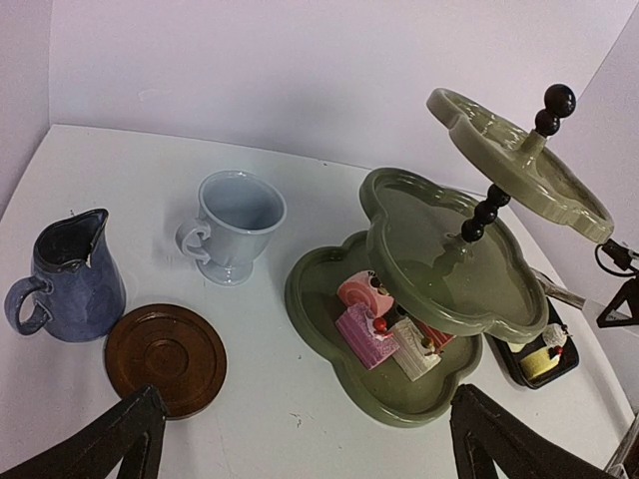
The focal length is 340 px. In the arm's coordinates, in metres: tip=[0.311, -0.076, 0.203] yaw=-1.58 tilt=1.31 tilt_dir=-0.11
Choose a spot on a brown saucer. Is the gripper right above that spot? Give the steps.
Brown saucer: at (163, 346)
Spot straight below the gripper: (215, 475)
Error right in the image ≈ -0.065 m
Error up in the image ≈ 0.102 m
Image right, in the arm's axes = (cos(yaw), sin(yaw)) = (cos(-1.58), sin(-1.58)) = (-0.009, -1.000)
Image up, in the arm's axes = (-sin(yaw), cos(yaw)) = (1.000, -0.009)
Move = error right × image right + error up × image up = -0.065 × (-0.009, -1.000) + 0.102 × (1.000, -0.009) = (0.103, 0.064) m
Goal = tip + move = (0.311, -0.076) + (0.103, 0.064) = (0.414, -0.012) m
Distance to move = √(0.103² + 0.064²) = 0.121 m
Lined up (within 0.02 m)? 0.121 ≥ 0.02, so no
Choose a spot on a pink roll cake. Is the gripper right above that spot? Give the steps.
Pink roll cake: at (362, 288)
Spot straight below the gripper: (215, 475)
Error right in the image ≈ 0.122 m
Error up in the image ≈ 0.200 m
Image right, in the arm's axes = (cos(yaw), sin(yaw)) = (cos(-1.58), sin(-1.58)) = (-0.009, -1.000)
Image up, in the arm's axes = (-sin(yaw), cos(yaw)) = (1.000, -0.009)
Move = error right × image right + error up × image up = 0.122 × (-0.009, -1.000) + 0.200 × (1.000, -0.009) = (0.199, -0.124) m
Goal = tip + move = (0.311, -0.076) + (0.199, -0.124) = (0.510, -0.200) m
Distance to move = √(0.199² + (-0.124)²) = 0.234 m
Lined up (within 0.02 m)? 0.234 ≥ 0.02, so no
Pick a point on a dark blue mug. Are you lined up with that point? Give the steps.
Dark blue mug: at (74, 284)
Spot straight below the gripper: (215, 475)
Error right in the image ≈ -0.143 m
Error up in the image ≈ 0.100 m
Image right, in the arm's axes = (cos(yaw), sin(yaw)) = (cos(-1.58), sin(-1.58)) = (-0.009, -1.000)
Image up, in the arm's axes = (-sin(yaw), cos(yaw)) = (1.000, -0.009)
Move = error right × image right + error up × image up = -0.143 × (-0.009, -1.000) + 0.100 × (1.000, -0.009) = (0.101, 0.142) m
Goal = tip + move = (0.311, -0.076) + (0.101, 0.142) = (0.412, 0.066) m
Distance to move = √(0.101² + 0.142²) = 0.174 m
Lined up (within 0.02 m)? 0.174 ≥ 0.02, so no
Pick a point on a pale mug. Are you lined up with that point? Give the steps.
Pale mug: at (243, 210)
Spot straight below the gripper: (215, 475)
Error right in the image ≈ -0.025 m (as if seen from straight overhead; perspective puts the point's pixel right of the landing spot)
Error up in the image ≈ 0.248 m
Image right, in the arm's axes = (cos(yaw), sin(yaw)) = (cos(-1.58), sin(-1.58)) = (-0.009, -1.000)
Image up, in the arm's axes = (-sin(yaw), cos(yaw)) = (1.000, -0.009)
Move = error right × image right + error up × image up = -0.025 × (-0.009, -1.000) + 0.248 × (1.000, -0.009) = (0.248, 0.023) m
Goal = tip + move = (0.311, -0.076) + (0.248, 0.023) = (0.559, -0.053) m
Distance to move = √(0.248² + 0.023²) = 0.249 m
Lined up (within 0.02 m)? 0.249 ≥ 0.02, so no
